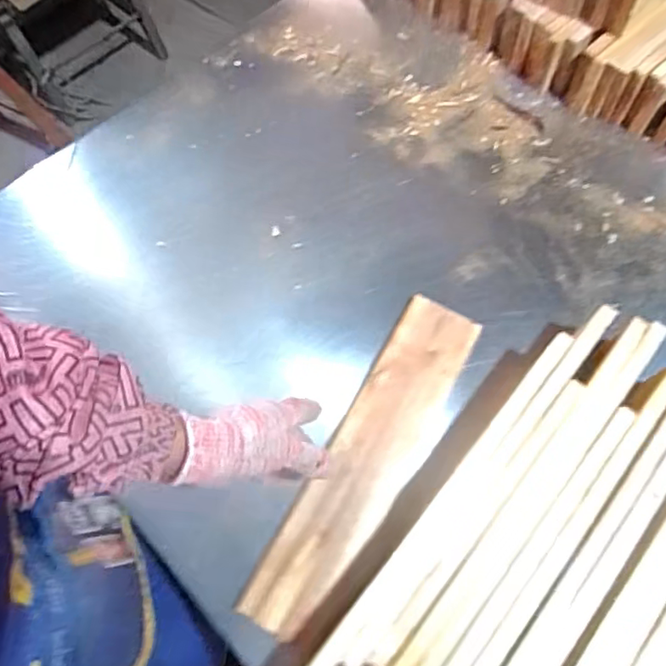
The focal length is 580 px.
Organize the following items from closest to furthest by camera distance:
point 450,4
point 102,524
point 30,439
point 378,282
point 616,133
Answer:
1. point 30,439
2. point 102,524
3. point 378,282
4. point 616,133
5. point 450,4

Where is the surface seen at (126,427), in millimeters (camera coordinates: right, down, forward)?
(-149, 69, 424)

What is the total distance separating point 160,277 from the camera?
0.70 metres

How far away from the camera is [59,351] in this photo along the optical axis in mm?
405

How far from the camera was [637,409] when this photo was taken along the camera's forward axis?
526 millimetres

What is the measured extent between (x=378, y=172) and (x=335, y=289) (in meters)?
0.17

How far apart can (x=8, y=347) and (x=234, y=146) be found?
1.539 feet

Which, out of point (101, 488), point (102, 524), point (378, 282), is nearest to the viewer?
point (101, 488)

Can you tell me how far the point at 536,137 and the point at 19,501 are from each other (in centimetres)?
68.8

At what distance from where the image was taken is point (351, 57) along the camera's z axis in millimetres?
810

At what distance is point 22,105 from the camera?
5.182 feet

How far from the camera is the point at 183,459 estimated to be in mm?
449

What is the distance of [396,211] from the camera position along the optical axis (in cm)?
71.1

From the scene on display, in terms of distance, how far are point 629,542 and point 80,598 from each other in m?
0.45

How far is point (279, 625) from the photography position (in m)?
0.52

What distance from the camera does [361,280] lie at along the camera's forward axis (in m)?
0.67

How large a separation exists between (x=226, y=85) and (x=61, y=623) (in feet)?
2.20

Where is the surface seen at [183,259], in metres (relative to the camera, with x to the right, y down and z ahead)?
(-0.181, -0.089, 0.710)

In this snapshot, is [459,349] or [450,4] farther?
[450,4]

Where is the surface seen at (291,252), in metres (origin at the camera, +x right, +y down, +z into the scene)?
(-0.049, -0.095, 0.696)

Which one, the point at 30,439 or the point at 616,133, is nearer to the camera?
the point at 30,439

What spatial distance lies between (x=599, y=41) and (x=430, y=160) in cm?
24.3

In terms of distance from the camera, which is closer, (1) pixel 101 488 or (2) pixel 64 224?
(1) pixel 101 488
